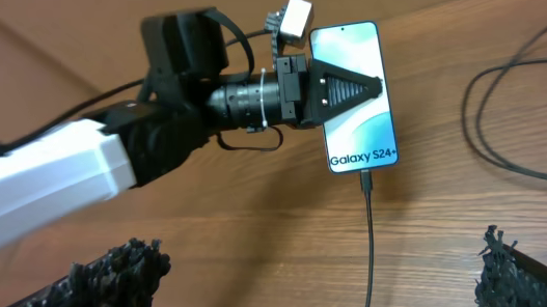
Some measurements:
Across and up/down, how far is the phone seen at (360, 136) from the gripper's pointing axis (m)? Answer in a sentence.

The in-plane displacement from the gripper axis to the phone seen at (360, 136) amounts to 0.037 m to the right and 0.077 m down.

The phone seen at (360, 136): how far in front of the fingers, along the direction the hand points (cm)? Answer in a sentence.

The remaining forward travel before the fingers are even with the phone seen at (360, 136) is 25.4 cm.

